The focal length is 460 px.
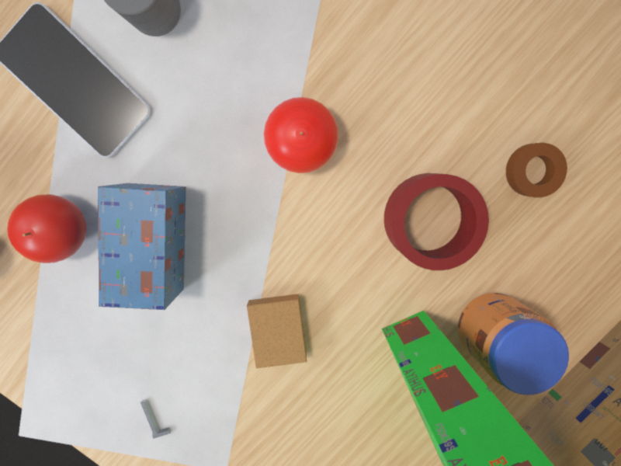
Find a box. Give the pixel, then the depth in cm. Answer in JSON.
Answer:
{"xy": [140, 245], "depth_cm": 44.7}

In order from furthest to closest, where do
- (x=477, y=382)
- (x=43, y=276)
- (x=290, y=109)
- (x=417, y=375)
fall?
(x=43, y=276) > (x=290, y=109) > (x=417, y=375) > (x=477, y=382)

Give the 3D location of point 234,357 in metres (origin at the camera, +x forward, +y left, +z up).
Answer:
(0.548, 0.091, -0.148)

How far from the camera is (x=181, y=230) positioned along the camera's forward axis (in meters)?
0.505

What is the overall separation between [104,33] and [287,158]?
24.3 cm

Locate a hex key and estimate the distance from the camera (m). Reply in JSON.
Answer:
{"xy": [152, 422], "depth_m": 0.551}

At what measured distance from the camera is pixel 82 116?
0.495 meters

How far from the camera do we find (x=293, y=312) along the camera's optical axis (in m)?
0.517

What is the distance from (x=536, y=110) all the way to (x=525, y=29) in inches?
3.45

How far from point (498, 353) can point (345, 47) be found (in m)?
0.352

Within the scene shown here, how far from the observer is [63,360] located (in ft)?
1.784

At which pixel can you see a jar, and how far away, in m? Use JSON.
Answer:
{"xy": [513, 343], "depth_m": 0.447}

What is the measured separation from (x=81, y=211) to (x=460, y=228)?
427 millimetres

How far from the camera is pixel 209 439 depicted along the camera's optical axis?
0.563 metres

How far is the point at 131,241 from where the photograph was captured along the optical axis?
44.6 centimetres

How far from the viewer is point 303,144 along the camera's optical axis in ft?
1.457

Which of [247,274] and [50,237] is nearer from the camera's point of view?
[50,237]

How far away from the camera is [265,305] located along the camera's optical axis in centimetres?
51.5

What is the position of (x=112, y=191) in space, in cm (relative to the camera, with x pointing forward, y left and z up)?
(43.9, 18.8, 3.9)

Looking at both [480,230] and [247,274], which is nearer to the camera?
[480,230]
